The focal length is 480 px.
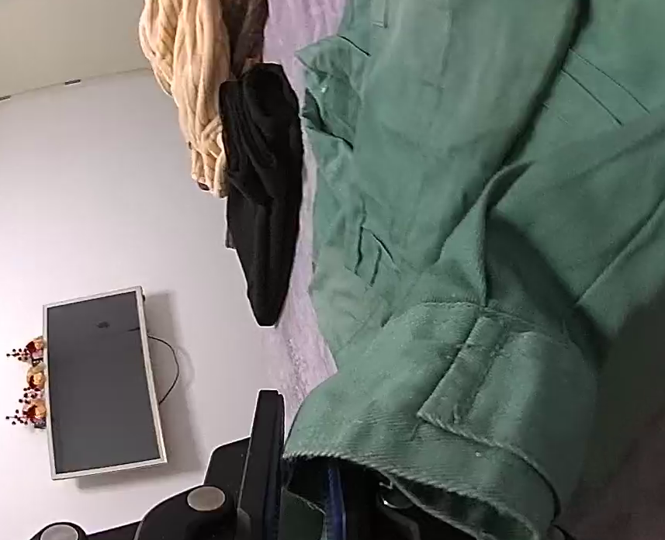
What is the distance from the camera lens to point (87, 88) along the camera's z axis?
101.47 inches

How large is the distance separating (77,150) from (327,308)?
225.8cm

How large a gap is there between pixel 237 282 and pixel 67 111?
1.634 meters

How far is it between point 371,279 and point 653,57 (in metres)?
0.354

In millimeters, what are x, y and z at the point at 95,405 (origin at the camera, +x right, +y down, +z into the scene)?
(-853, 489, 1518)

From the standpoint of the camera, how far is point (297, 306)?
30.92 inches

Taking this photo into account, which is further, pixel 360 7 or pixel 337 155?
pixel 337 155

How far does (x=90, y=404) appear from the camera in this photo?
151.8 centimetres

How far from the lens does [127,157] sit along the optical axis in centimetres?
227.3

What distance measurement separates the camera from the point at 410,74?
0.342m

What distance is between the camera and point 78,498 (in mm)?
1352

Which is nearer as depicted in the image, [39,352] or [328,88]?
[328,88]

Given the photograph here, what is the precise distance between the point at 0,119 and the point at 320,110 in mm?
2852

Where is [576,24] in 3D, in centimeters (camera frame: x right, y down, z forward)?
(11.8, -11.7, 18.4)

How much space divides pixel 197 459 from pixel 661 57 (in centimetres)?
169.0

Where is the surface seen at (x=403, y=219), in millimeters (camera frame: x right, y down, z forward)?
(61, -43, 399)

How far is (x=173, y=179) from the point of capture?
2229mm

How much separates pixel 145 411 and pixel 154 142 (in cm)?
146.8

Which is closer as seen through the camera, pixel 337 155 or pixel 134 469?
pixel 337 155

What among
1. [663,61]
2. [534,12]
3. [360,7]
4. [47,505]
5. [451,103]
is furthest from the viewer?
[47,505]

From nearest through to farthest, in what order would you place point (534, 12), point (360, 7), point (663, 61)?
point (663, 61)
point (534, 12)
point (360, 7)

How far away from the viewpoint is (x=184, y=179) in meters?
2.234

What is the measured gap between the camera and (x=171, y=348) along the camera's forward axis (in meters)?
1.746
